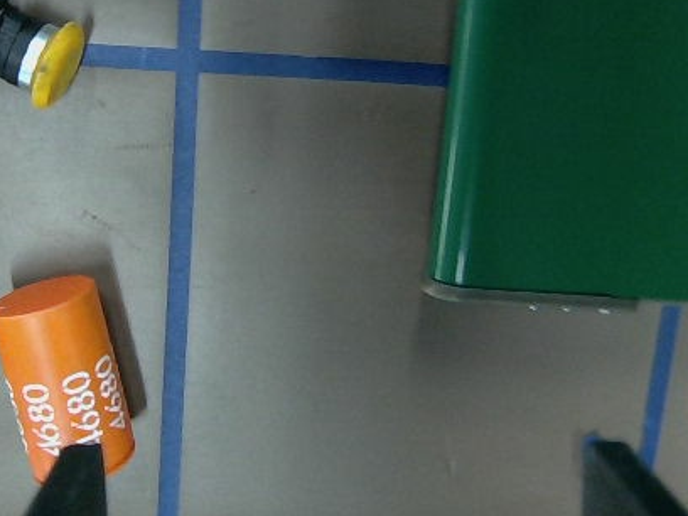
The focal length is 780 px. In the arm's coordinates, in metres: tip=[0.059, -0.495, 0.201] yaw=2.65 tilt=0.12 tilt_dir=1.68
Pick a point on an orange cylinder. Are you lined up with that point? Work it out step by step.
Orange cylinder: at (49, 326)
Where the gripper would land: (286, 208)
Gap right in the picture ≈ -0.099 m
Gap up in the picture ≈ -0.036 m
Picture right, in the arm's axes = (cos(yaw), sin(yaw)) = (cos(2.65), sin(2.65)) = (-0.882, 0.472)
Picture up, in the arm's axes = (-sin(yaw), cos(yaw)) = (-0.472, -0.882)
Move = gap right * picture right + gap up * picture up = -0.099 * (-0.882, 0.472) + (-0.036) * (-0.472, -0.882) = (0.104, -0.015) m
Target = tip + move = (0.059, -0.495) + (0.104, -0.015) = (0.163, -0.510) m
Distance to move = sqrt(0.104^2 + (-0.015)^2) = 0.105 m
Lined up (within 0.02 m)? 0.105 >= 0.02, so no
